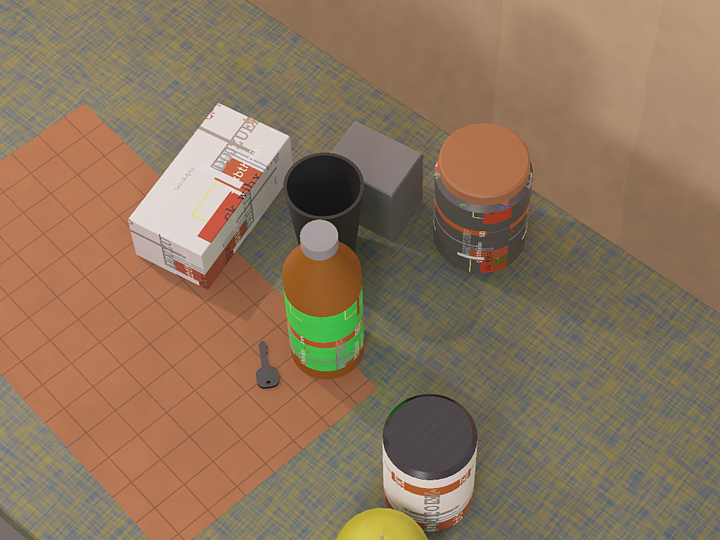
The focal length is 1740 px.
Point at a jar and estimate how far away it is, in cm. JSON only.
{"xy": [481, 197], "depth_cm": 145.4}
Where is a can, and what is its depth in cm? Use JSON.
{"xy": [429, 460], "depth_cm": 133.9}
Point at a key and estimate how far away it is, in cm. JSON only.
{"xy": [266, 370], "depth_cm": 150.5}
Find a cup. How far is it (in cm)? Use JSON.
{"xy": [325, 194], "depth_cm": 154.1}
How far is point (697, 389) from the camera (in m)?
1.490
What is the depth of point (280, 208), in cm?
159.7
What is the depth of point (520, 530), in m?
1.426
